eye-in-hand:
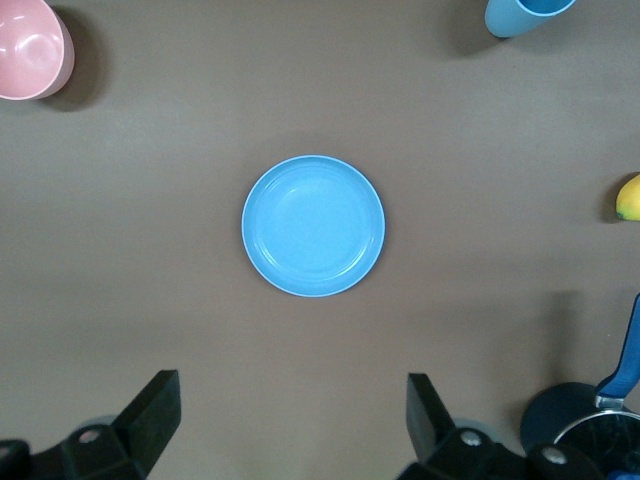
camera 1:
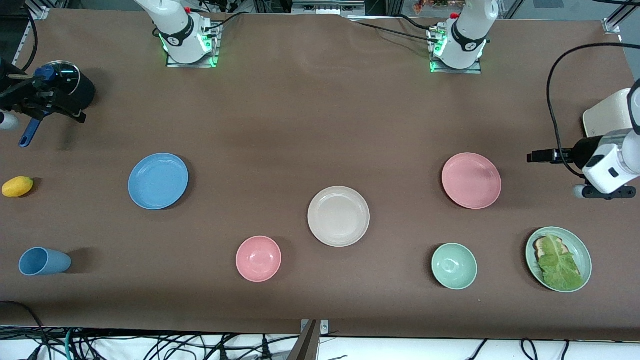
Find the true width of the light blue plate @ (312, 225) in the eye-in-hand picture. Probably around 202 mm.
